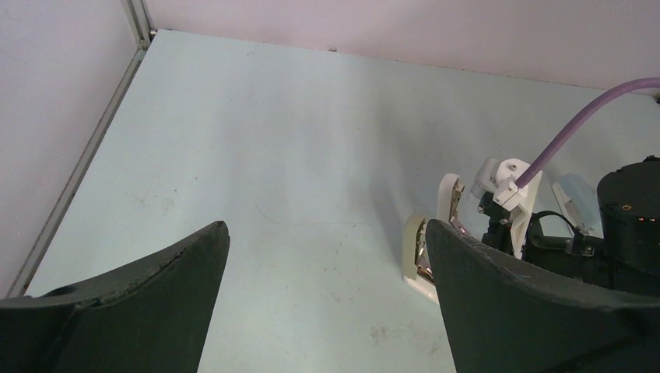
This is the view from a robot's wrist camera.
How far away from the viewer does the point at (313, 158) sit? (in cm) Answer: 52.0 cm.
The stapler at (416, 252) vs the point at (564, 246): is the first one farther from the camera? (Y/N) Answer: Y.
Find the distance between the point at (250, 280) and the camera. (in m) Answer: 0.403 m.
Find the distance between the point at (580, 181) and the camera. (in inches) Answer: 20.7 in.
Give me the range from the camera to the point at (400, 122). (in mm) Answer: 594 mm.
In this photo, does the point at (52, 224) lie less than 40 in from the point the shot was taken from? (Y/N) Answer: Y.
